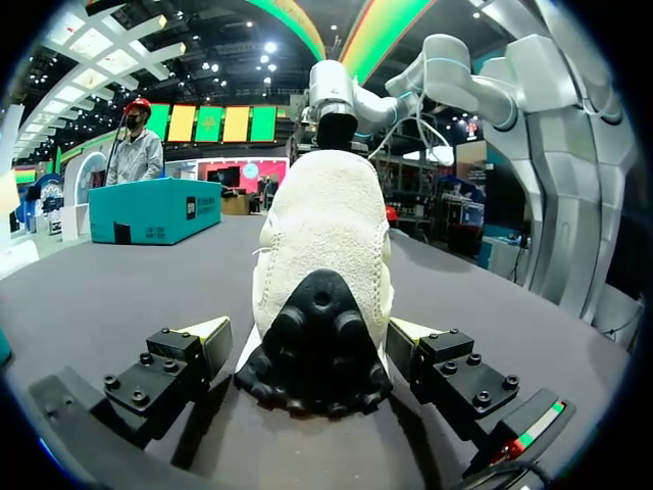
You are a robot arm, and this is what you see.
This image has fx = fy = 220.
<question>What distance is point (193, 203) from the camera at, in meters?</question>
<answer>It's about 0.474 meters away.</answer>
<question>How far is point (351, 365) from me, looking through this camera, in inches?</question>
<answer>2.9 inches from the camera.</answer>
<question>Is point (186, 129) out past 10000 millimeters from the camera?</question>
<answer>no</answer>
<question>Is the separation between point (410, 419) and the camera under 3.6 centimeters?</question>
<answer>no</answer>
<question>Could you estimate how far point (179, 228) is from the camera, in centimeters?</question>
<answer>Close to 40.4 centimeters.</answer>
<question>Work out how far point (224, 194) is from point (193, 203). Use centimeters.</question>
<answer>Close to 287.2 centimeters.</answer>
